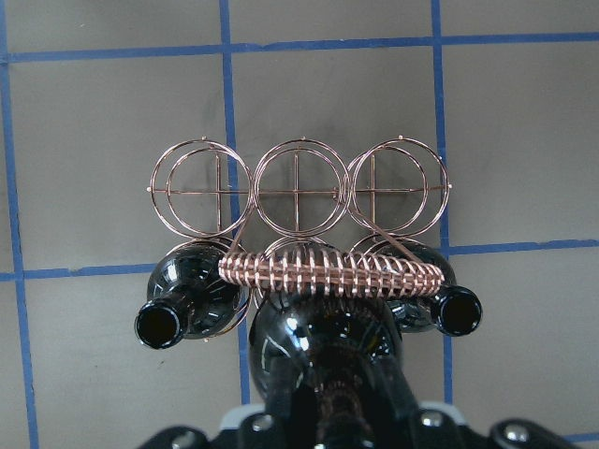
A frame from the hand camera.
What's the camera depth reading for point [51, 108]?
about 475 millimeters
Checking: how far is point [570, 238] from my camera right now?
about 510 millimeters
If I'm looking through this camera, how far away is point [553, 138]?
about 502 millimeters
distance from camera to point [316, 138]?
about 491 millimeters
